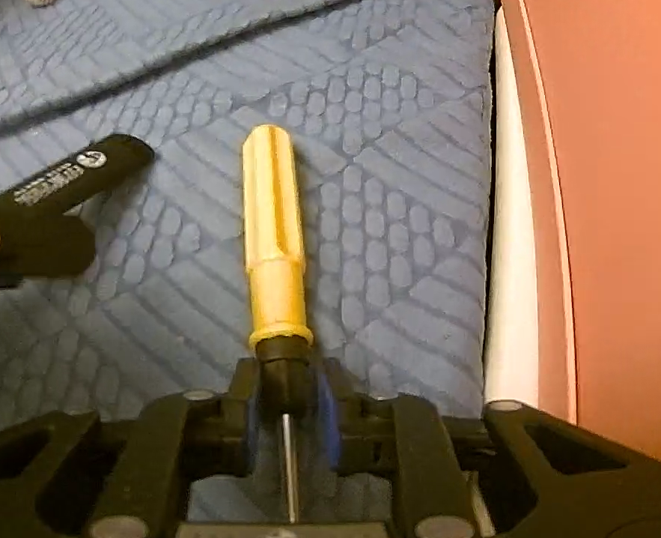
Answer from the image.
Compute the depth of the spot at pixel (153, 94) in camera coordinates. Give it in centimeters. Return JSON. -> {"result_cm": 24.1}
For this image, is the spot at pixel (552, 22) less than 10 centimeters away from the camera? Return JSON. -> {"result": false}
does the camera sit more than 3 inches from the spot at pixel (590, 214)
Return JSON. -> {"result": true}
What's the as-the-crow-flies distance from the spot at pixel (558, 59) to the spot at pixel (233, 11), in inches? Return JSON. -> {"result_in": 6.9}
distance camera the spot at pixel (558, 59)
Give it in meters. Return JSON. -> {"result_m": 0.193}
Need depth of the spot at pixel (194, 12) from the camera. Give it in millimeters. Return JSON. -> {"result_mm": 277}
